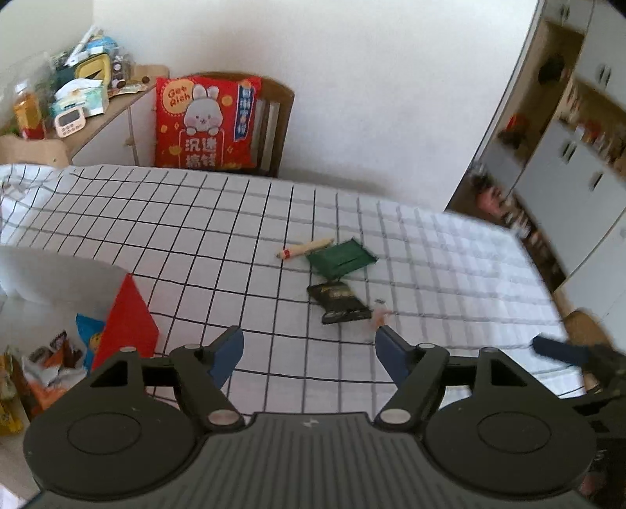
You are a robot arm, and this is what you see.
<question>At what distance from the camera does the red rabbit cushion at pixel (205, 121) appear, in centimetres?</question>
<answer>Approx. 82.7 cm.</answer>
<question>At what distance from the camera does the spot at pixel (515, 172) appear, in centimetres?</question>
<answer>Approx. 205.8 cm.</answer>
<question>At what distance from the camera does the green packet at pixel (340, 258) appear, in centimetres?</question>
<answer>Approx. 39.4 cm.</answer>
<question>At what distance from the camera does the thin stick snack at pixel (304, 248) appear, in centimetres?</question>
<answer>Approx. 39.9 cm.</answer>
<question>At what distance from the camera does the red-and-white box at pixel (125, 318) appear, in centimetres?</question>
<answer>Approx. 20.7 cm.</answer>
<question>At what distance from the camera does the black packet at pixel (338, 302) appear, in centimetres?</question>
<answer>Approx. 31.7 cm.</answer>
